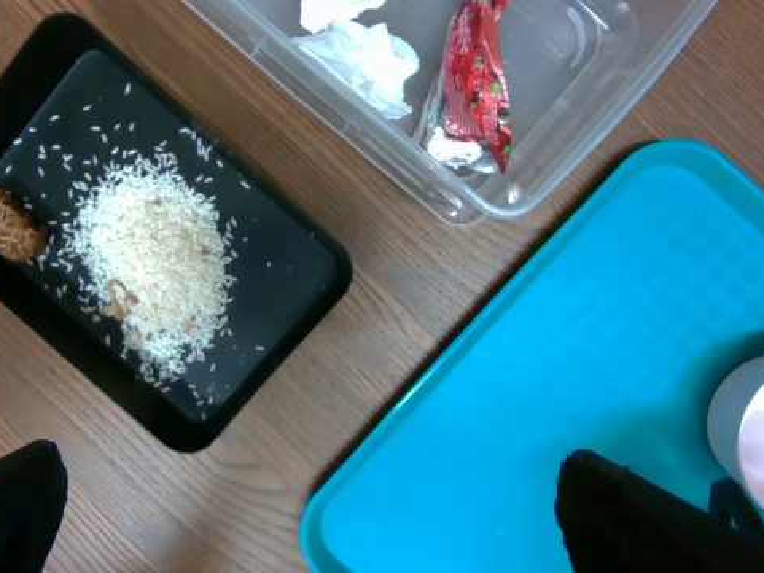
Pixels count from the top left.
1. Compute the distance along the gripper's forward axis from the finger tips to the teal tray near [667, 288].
0.264m
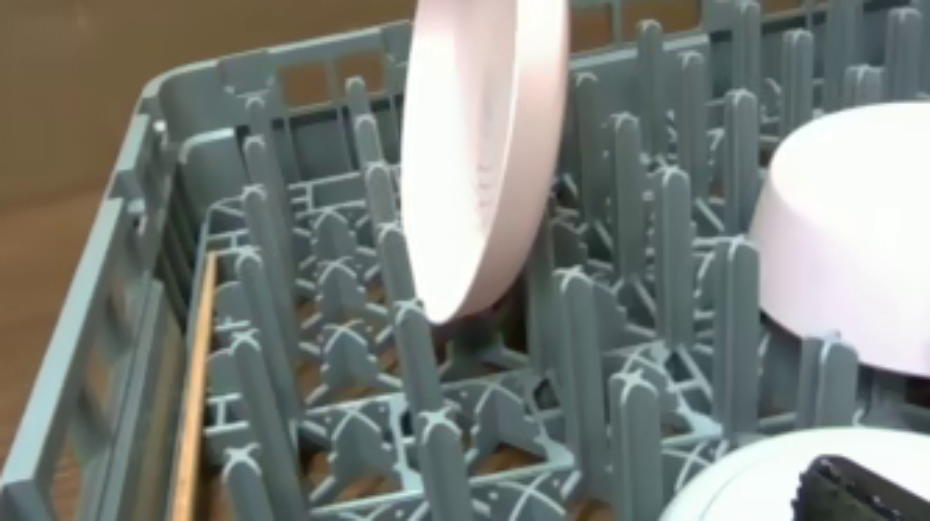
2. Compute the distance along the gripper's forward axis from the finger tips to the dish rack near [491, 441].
0.192m
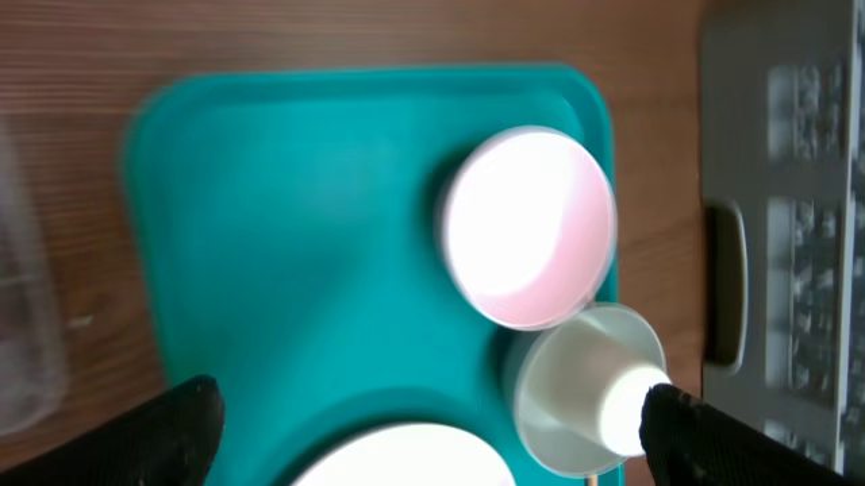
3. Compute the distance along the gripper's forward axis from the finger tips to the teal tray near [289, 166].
0.175m
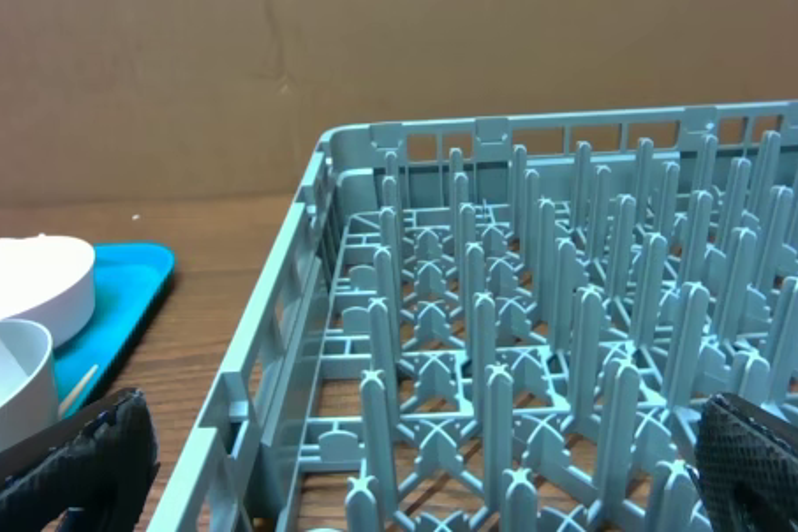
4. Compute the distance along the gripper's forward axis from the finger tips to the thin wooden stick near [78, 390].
0.200m
